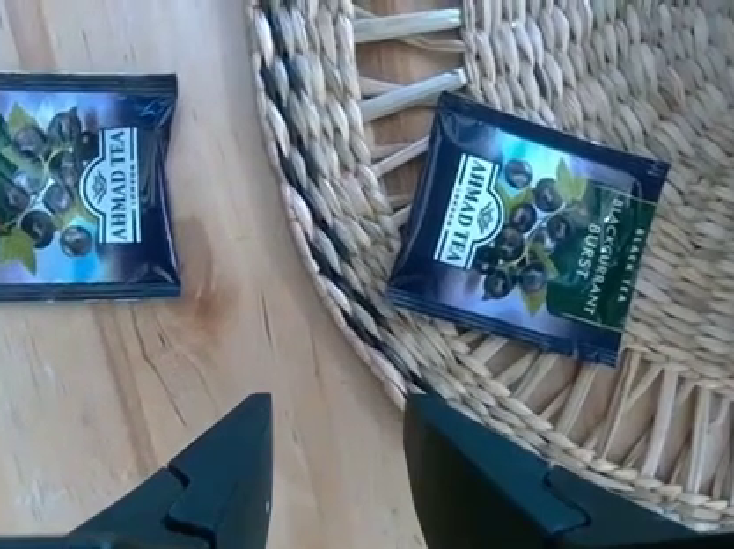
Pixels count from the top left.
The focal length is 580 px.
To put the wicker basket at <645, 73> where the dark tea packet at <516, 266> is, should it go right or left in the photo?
Left.

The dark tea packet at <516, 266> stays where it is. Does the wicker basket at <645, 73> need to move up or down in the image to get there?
Down.

